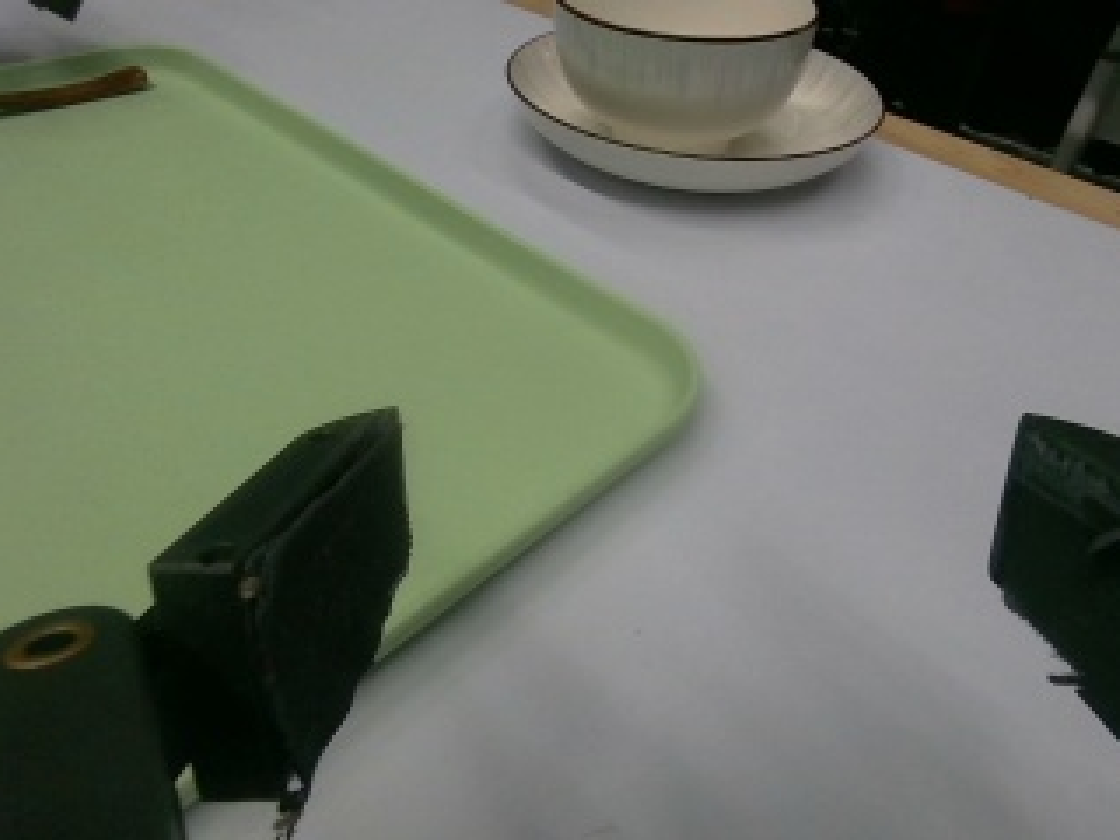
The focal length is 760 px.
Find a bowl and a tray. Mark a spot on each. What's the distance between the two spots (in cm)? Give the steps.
Bowl: at (680, 68), depth ~ 29.2 cm
Tray: at (180, 281), depth ~ 26.7 cm
Gap in the image plane ~ 19.8 cm
Depth gap = 29.2 - 26.7 = 2.5 cm
Distance = sqrt(gap in the image plane**2 + depth gap**2) = sqrt(19.8**2 + 2.5**2) = 20.0 cm
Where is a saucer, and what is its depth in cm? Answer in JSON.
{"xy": [834, 82], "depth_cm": 36.9}
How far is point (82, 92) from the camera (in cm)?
36.0
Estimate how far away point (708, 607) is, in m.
0.186
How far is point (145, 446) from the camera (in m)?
0.210
